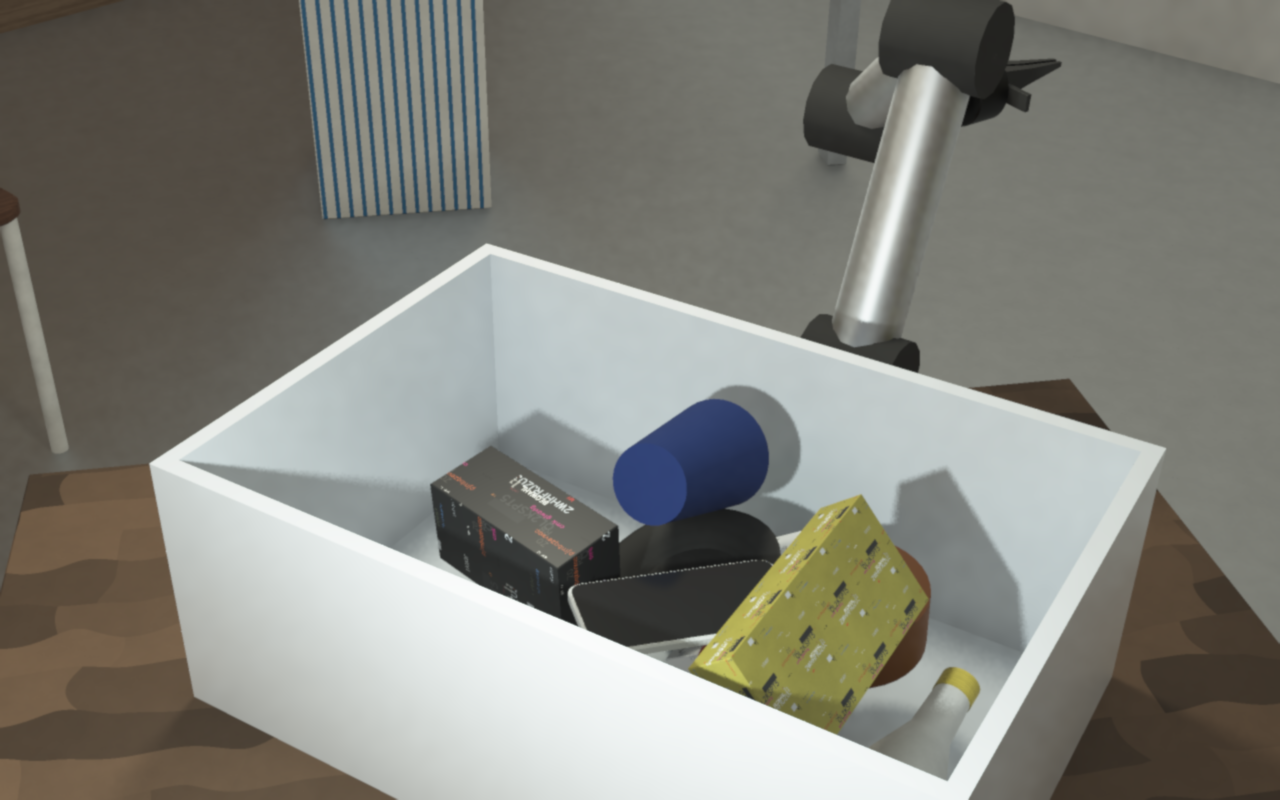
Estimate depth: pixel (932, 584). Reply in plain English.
The distance from the camera to pixel (932, 584) comes out to 1268 millimetres.
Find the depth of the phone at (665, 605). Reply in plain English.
In this image, the depth of the phone at (665, 605) is roughly 1052 millimetres.
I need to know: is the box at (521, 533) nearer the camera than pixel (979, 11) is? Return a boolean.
True
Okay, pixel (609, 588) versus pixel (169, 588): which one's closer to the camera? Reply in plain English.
Between pixel (609, 588) and pixel (169, 588), the one that comes first in depth is pixel (609, 588).
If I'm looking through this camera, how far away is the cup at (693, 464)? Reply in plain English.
The cup at (693, 464) appears at a camera distance of 1109 millimetres.
